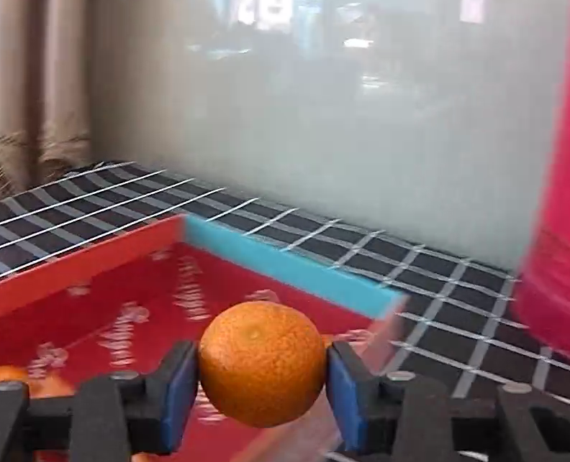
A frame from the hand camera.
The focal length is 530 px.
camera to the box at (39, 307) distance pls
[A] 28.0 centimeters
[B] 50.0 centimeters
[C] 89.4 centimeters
[A] 28.0 centimeters
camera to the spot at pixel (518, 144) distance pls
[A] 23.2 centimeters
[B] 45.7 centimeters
[B] 45.7 centimeters
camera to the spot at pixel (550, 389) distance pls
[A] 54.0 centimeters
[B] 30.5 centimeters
[B] 30.5 centimeters
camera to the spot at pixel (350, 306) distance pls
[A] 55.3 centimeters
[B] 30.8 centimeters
[B] 30.8 centimeters
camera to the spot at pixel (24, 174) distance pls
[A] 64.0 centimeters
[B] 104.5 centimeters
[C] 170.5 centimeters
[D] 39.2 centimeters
[A] 64.0 centimeters
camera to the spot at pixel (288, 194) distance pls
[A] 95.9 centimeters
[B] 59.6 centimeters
[B] 59.6 centimeters
